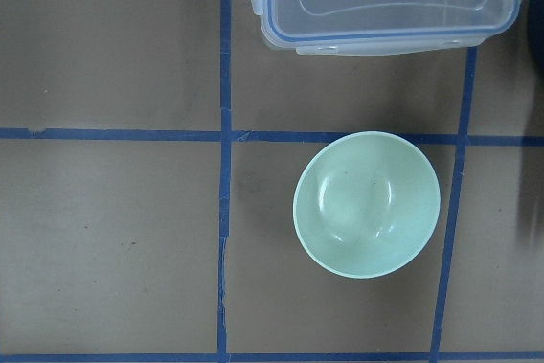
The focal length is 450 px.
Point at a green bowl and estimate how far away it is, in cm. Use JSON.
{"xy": [366, 203], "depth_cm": 45.2}
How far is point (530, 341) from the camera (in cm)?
50.3
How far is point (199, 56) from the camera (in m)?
0.421
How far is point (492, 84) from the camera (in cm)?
43.8
